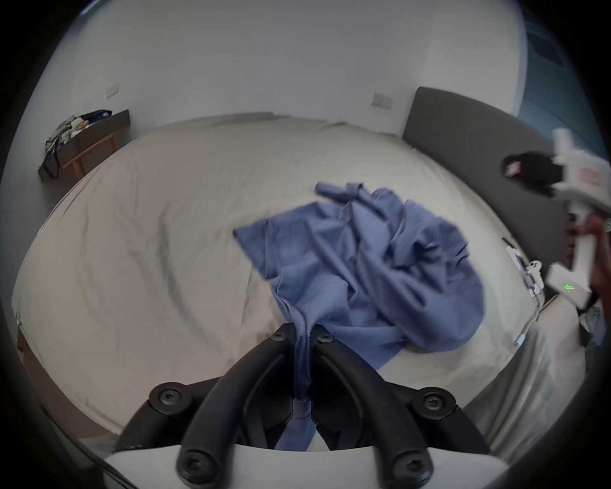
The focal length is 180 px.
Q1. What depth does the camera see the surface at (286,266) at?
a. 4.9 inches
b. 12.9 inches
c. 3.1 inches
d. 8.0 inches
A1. d.

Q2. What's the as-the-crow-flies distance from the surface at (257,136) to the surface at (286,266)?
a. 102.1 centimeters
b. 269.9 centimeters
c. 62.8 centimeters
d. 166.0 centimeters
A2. c.

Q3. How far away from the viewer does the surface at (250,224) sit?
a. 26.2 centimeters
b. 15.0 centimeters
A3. a.

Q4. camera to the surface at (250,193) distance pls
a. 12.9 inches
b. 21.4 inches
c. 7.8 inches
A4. a.

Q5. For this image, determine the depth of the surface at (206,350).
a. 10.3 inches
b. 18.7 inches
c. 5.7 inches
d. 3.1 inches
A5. c.

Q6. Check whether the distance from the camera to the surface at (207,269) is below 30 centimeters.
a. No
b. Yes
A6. b.

